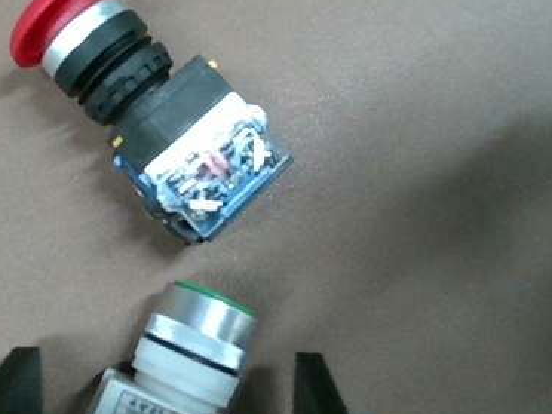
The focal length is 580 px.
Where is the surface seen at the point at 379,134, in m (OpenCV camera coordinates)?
(0.033, -0.024, 0.193)

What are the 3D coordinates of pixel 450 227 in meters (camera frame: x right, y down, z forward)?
(0.056, 0.006, 0.195)

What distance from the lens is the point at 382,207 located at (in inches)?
7.45

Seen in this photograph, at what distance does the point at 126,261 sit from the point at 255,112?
57mm

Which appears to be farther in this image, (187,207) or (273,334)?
(273,334)

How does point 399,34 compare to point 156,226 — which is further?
point 399,34

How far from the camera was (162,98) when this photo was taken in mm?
142

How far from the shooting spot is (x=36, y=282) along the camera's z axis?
154 millimetres

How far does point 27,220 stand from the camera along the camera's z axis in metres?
0.16

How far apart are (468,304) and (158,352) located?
0.10 meters

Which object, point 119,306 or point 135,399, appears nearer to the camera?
point 135,399

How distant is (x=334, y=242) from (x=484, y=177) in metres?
0.06

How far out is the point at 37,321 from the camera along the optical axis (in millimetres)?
153

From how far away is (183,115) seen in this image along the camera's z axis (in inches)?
5.62

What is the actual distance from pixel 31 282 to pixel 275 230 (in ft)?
0.24

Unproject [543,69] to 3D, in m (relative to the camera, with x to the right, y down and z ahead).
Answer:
(0.096, -0.050, 0.218)

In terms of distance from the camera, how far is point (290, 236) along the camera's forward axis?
0.18 metres

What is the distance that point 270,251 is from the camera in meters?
0.17

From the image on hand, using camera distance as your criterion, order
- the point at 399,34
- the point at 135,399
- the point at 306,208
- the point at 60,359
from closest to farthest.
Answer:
the point at 135,399, the point at 60,359, the point at 306,208, the point at 399,34

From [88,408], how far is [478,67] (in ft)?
0.56

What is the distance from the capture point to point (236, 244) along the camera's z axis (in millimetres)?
172

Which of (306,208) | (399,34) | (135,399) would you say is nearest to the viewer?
(135,399)

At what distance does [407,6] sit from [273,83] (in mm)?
59
